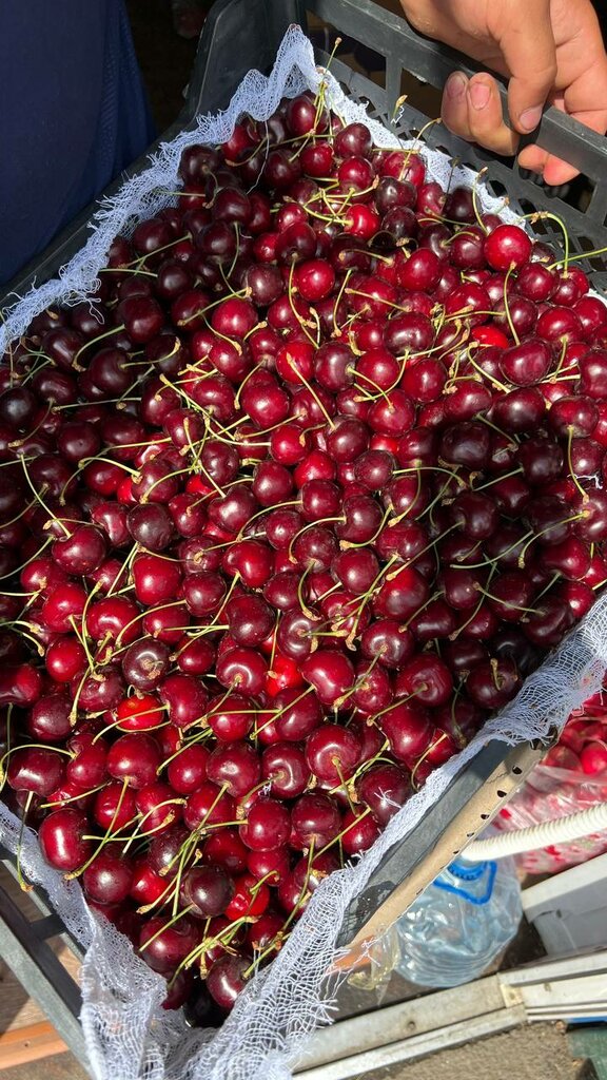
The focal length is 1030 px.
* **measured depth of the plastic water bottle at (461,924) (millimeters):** 979
